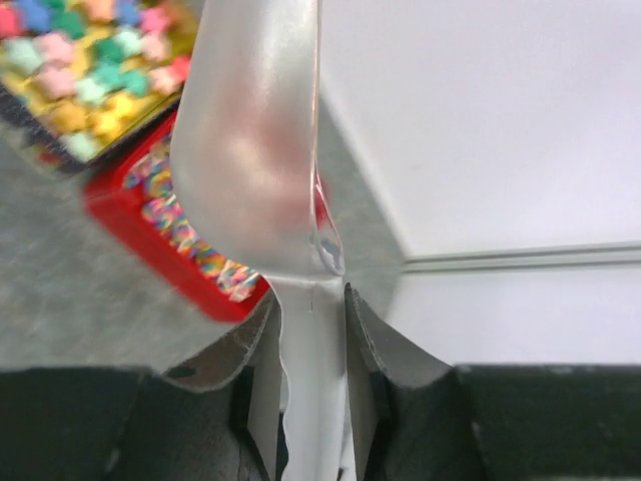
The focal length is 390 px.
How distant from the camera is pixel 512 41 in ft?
1.50

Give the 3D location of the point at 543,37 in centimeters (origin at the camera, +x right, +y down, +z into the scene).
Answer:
(25.7, -23.3, 44.2)

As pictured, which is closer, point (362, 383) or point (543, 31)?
point (362, 383)

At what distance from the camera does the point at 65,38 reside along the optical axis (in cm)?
28.2

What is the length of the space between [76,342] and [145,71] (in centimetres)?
22.8

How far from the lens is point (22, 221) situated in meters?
0.27

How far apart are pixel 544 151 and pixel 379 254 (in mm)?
287

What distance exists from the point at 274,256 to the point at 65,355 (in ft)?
0.74

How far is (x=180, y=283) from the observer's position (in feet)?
1.10

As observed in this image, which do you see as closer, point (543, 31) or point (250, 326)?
point (250, 326)

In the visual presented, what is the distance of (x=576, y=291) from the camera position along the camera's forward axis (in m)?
0.58

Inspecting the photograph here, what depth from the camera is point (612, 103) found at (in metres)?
0.47

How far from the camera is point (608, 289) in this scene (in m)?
0.56

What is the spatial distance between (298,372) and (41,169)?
0.25 metres

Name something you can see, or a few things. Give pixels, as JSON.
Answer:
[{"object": "clear scoop", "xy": [260, 140]}]

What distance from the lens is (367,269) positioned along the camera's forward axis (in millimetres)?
632

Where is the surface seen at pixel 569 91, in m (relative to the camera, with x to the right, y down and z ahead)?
(0.306, -0.183, 0.472)
